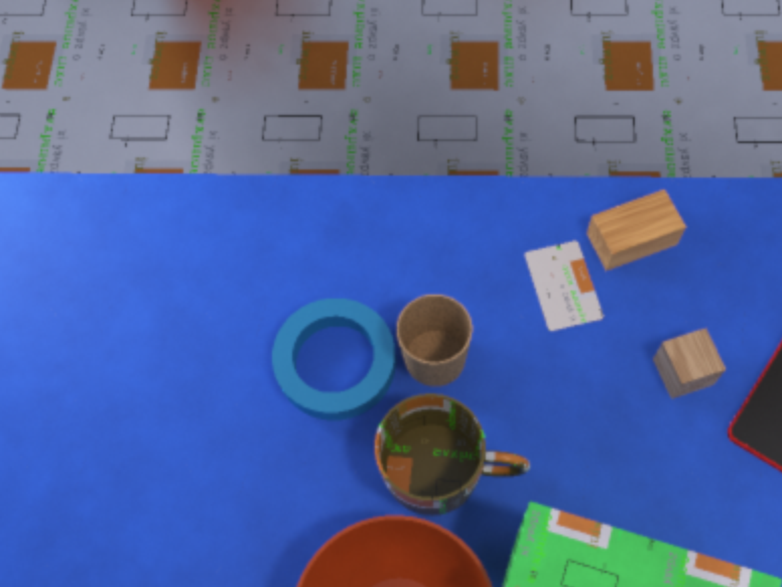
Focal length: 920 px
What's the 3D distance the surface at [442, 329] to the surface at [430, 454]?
about 122 millimeters
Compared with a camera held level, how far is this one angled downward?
about 64°
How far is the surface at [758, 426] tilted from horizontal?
about 0°
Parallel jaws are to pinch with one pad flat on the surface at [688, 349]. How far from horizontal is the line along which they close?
about 90°
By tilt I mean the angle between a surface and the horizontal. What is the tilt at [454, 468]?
about 0°
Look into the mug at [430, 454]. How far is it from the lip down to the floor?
about 71 millimeters
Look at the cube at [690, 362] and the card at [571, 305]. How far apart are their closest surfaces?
about 60 millimeters
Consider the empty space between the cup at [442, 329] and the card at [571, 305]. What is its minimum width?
about 82 millimeters
